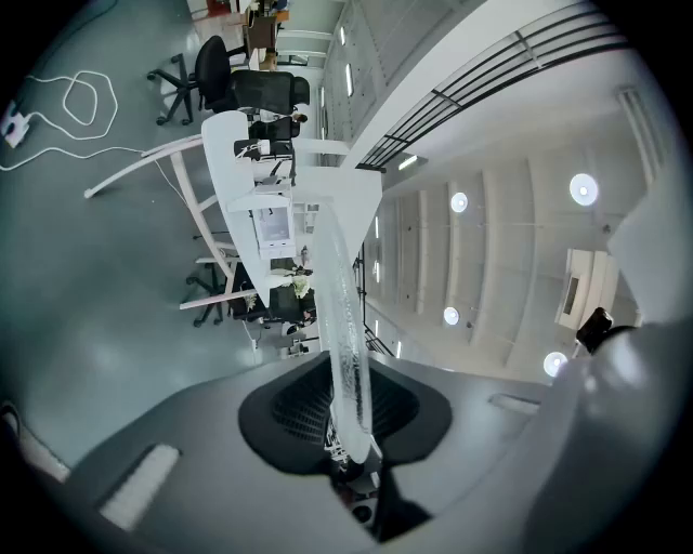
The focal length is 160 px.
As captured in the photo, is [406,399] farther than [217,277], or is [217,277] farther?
[217,277]

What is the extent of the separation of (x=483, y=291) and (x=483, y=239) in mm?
1297

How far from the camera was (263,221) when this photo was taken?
947 mm

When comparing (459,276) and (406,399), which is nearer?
(406,399)

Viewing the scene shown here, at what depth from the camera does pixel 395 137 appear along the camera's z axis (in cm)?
288.6

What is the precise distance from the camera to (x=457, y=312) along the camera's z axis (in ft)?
13.098

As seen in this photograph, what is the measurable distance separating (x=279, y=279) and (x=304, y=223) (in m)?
2.915

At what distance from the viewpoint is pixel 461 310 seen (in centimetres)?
390.1

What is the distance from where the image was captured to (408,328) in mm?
5437

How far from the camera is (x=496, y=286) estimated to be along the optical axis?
3.062 meters

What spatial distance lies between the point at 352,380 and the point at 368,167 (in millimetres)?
5187

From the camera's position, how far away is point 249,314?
1.404 m

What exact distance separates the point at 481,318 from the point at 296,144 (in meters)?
5.995

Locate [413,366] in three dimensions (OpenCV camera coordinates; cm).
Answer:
(3.8, 4.9, 7.9)

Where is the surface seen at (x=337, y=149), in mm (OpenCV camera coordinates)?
(-134, -2874, 3184)

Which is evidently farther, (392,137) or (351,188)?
(351,188)

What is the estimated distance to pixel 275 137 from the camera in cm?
215.4

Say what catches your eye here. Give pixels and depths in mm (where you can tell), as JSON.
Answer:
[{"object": "plate", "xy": [344, 324]}, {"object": "microwave", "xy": [271, 226], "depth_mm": 988}]
